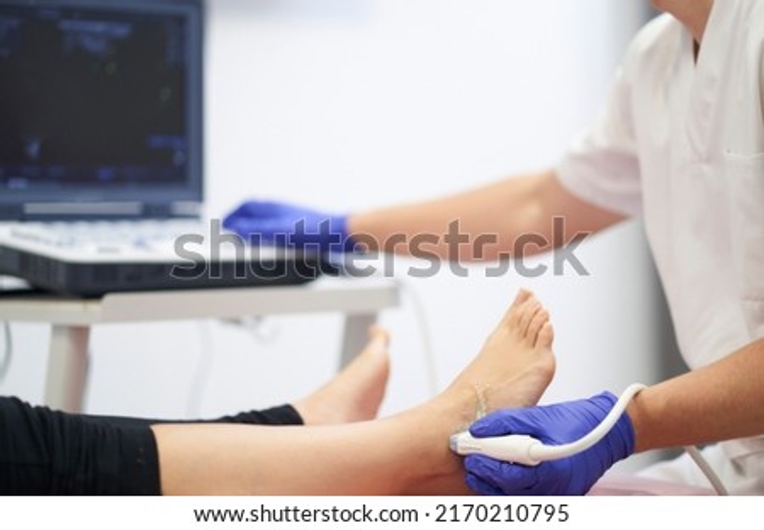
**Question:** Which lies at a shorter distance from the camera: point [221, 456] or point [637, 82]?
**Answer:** point [221, 456]

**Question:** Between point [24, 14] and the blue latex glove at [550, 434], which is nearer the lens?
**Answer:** the blue latex glove at [550, 434]

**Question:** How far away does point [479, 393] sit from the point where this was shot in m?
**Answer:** roughly 1.9 metres

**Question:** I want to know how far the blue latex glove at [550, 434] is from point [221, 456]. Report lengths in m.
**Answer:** roughly 0.4 metres

